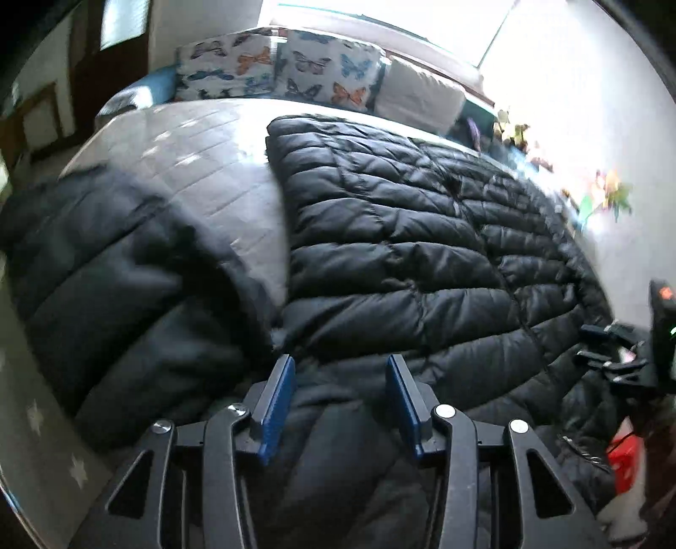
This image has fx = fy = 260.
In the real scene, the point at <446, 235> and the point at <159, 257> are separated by 10.0in, point to point.
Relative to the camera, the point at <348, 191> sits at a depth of 9.8in.
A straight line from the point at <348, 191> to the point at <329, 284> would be 4.6in long.
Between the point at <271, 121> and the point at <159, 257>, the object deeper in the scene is the point at <271, 121>.
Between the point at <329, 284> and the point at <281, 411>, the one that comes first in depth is the point at <281, 411>.
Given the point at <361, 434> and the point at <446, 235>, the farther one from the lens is the point at <446, 235>.
